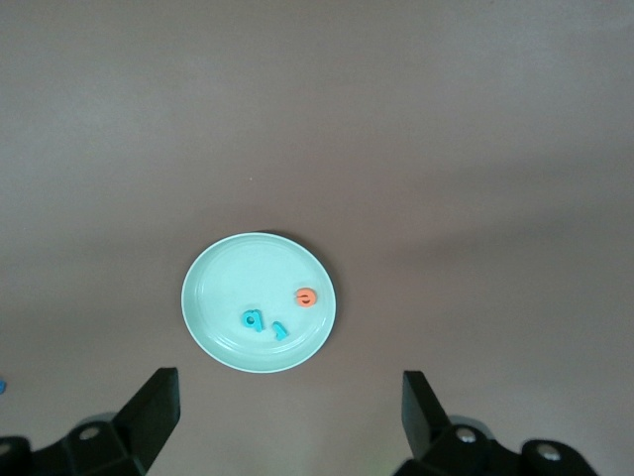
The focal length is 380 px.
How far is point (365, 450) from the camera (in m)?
0.591
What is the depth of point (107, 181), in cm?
47.1
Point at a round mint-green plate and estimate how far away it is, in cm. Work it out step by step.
Pixel: (250, 272)
Edge pixels: (181, 302), (335, 302)
Span in the image = 335 - 181 = 154 px
True span ≈ 19.8 cm
Distance from the camera = focal length · true span / span in the image = 380 · 19.8 / 154 = 48.9 cm
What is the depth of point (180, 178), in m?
0.469
